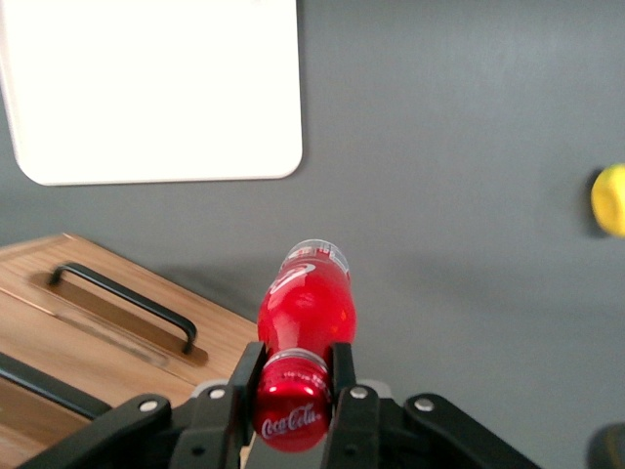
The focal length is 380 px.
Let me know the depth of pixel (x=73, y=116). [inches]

19.3 in.

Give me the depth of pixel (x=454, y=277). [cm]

50.8 cm.

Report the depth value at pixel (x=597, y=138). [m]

0.462 m.

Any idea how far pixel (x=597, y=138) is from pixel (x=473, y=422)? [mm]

509 mm.

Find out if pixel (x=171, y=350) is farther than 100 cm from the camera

Nope.

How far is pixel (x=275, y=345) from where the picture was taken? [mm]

148 mm.

